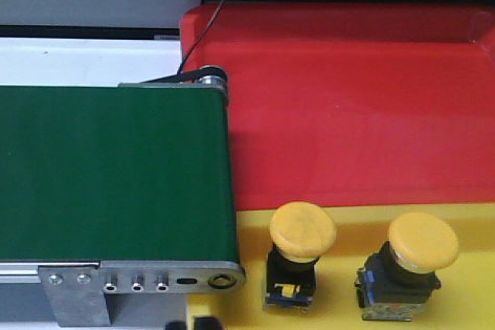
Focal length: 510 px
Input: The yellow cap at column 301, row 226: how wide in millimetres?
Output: 36 mm
